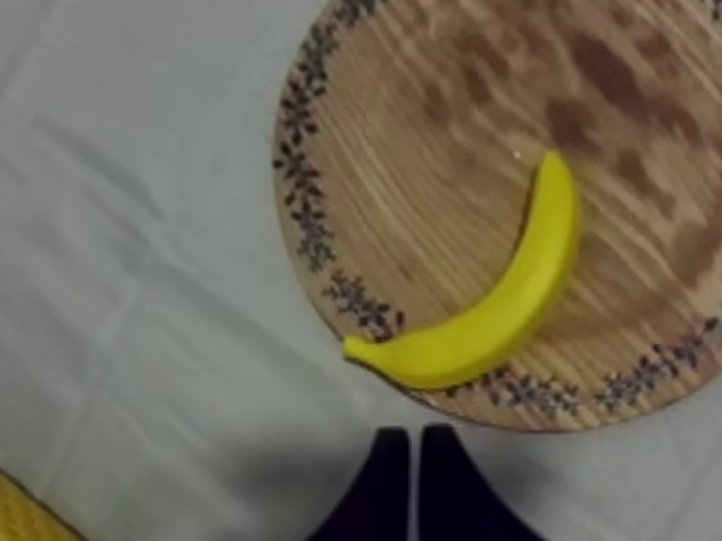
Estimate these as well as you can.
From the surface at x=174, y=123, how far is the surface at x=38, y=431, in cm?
Approx. 26.6 centimetres.

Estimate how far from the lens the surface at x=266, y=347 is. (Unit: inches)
Approx. 16.5 inches.

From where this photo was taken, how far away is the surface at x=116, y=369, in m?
Approx. 0.458 metres.

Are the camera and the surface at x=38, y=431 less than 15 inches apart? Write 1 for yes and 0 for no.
0

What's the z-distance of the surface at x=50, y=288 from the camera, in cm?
Approx. 48.2 centimetres.

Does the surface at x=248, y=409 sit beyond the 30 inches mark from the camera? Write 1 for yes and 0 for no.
0

